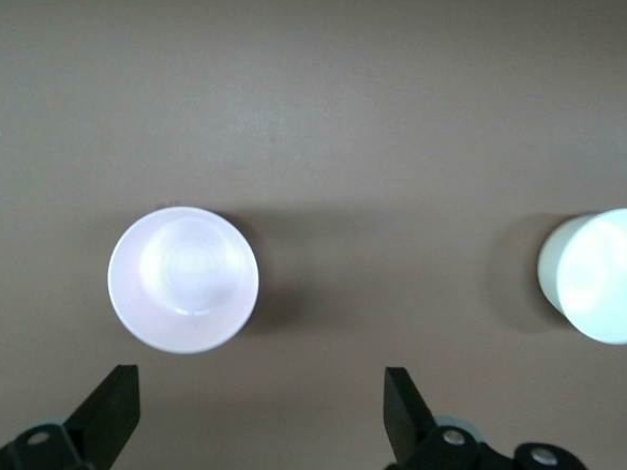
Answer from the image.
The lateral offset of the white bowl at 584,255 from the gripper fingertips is 0.288 m right.
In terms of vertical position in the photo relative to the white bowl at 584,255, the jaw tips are further down.
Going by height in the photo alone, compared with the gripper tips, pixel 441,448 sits lower.
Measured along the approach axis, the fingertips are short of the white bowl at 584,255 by 0.226 m.
